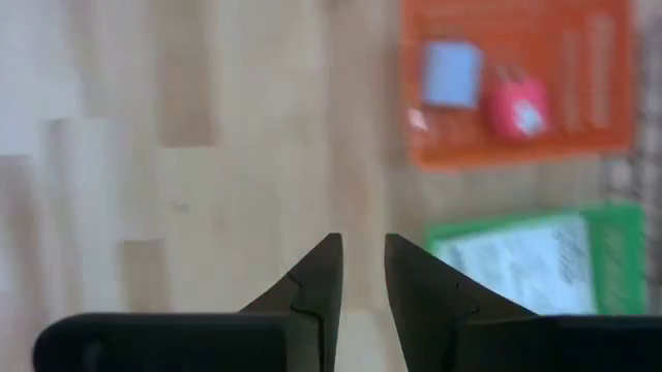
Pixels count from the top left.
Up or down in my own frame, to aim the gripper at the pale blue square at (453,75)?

Up.

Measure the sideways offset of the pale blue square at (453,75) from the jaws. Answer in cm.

Right by 7.7cm.

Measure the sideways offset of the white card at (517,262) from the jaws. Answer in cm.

Right by 13.0cm.

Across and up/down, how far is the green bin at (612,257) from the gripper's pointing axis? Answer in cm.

Right by 19.7cm / down by 7.9cm.

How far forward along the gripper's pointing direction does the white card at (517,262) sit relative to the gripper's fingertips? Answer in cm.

12.3cm.

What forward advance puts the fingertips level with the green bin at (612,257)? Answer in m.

0.118m.

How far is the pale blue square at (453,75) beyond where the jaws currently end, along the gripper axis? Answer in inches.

6.4in.

